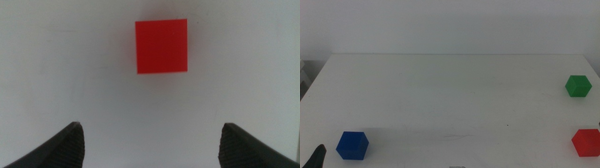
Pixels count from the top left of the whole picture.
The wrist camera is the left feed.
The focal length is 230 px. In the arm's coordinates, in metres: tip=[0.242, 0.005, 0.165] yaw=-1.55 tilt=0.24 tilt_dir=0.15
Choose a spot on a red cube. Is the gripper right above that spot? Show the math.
Red cube: pixel (161, 46)
Spot straight below the gripper: (150, 90)
Offset right in the image ≈ 0.009 m
Offset up in the image ≈ 0.051 m
Image right, in the arm's axes = (cos(yaw), sin(yaw)) = (cos(-1.55), sin(-1.55)) = (0.021, -1.000)
Image up, in the arm's axes = (-sin(yaw), cos(yaw)) = (1.000, 0.021)
Move = offset right · image right + offset up · image up = 0.009 · (0.021, -1.000) + 0.051 · (1.000, 0.021) = (0.051, -0.008) m
Goal = tip + move = (0.242, 0.005) + (0.051, -0.008) = (0.293, -0.003) m
Distance to move = √(0.051² + (-0.008)²) = 0.052 m
Lined up (within 0.02 m)? 0.052 ≥ 0.02, so no
